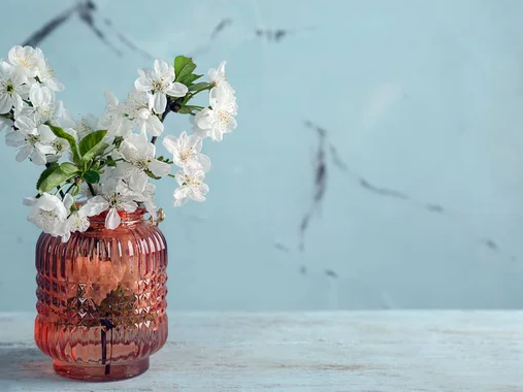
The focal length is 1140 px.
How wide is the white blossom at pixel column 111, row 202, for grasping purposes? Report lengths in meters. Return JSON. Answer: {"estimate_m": 0.03}
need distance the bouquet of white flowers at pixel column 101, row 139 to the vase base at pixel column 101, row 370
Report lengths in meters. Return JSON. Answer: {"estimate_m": 0.15}
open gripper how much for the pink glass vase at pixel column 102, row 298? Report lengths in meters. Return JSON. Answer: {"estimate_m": 0.08}
